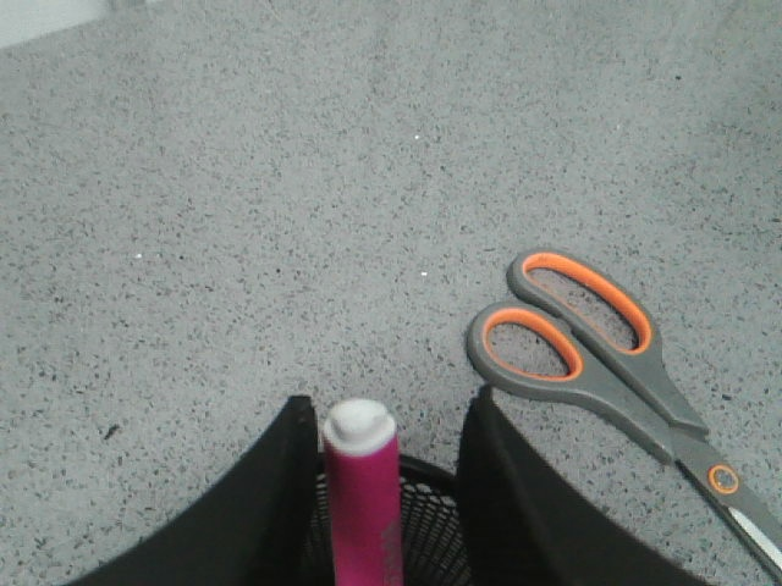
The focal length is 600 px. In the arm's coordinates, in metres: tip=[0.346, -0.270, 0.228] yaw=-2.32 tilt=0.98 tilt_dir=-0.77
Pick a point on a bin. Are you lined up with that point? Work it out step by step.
Bin: at (428, 526)
Going straight down, the gripper lands at: (387, 452)
Offset right in the picture ≈ 0.012 m
Offset up in the picture ≈ -0.007 m
Picture right, in the arm's axes = (cos(yaw), sin(yaw)) = (cos(-2.32), sin(-2.32)) = (-0.681, -0.732)
Picture up, in the arm's axes = (-sin(yaw), cos(yaw)) = (0.732, -0.681)
Move = offset right × picture right + offset up × picture up = 0.012 × (-0.681, -0.732) + (-0.007) × (0.732, -0.681) = (-0.013, -0.004) m
Goal = tip + move = (0.346, -0.270) + (-0.013, -0.004) = (0.333, -0.274) m
Distance to move = √((-0.013)² + (-0.004)²) = 0.014 m
Lined up (within 0.02 m)? 0.014 < 0.02, so yes
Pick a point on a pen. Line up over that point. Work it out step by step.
Pen: at (363, 501)
Going straight down, the gripper lands at: (387, 452)
Offset right in the picture ≈ -0.004 m
Offset up in the picture ≈ -0.007 m
Picture right, in the arm's axes = (cos(yaw), sin(yaw)) = (cos(-2.32), sin(-2.32)) = (-0.681, -0.732)
Picture up, in the arm's axes = (-sin(yaw), cos(yaw)) = (0.732, -0.681)
Move = offset right × picture right + offset up × picture up = -0.004 × (-0.681, -0.732) + (-0.007) × (0.732, -0.681) = (-0.002, 0.008) m
Goal = tip + move = (0.346, -0.270) + (-0.002, 0.008) = (0.344, -0.262) m
Distance to move = √((-0.002)² + 0.008²) = 0.008 m
Lined up to begin with (within 0.02 m)? 0.008 < 0.02, so yes
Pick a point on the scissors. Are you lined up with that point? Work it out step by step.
Scissors: at (587, 354)
Going straight down, the gripper lands at: (387, 452)
Offset right in the picture ≈ 0.090 m
Offset up in the picture ≈ 0.081 m
Picture right, in the arm's axes = (cos(yaw), sin(yaw)) = (cos(-2.32), sin(-2.32)) = (-0.681, -0.732)
Picture up, in the arm's axes = (-sin(yaw), cos(yaw)) = (0.732, -0.681)
Move = offset right × picture right + offset up × picture up = 0.090 × (-0.681, -0.732) + 0.081 × (0.732, -0.681) = (-0.002, -0.121) m
Goal = tip + move = (0.346, -0.270) + (-0.002, -0.121) = (0.344, -0.391) m
Distance to move = √((-0.002)² + (-0.121)²) = 0.121 m
Lined up (within 0.02 m)? 0.121 ≥ 0.02, so no
